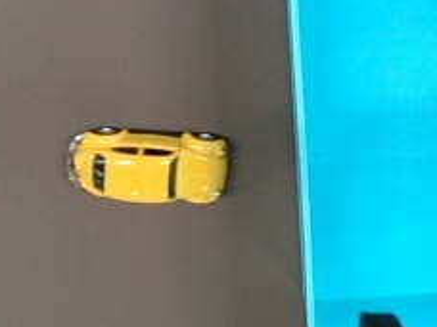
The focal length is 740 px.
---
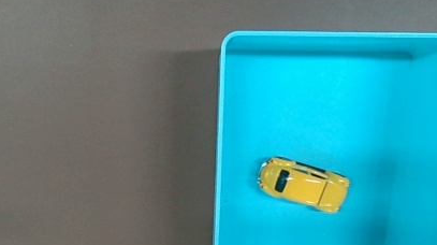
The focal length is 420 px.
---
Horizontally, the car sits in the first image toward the left.
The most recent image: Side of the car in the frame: right.
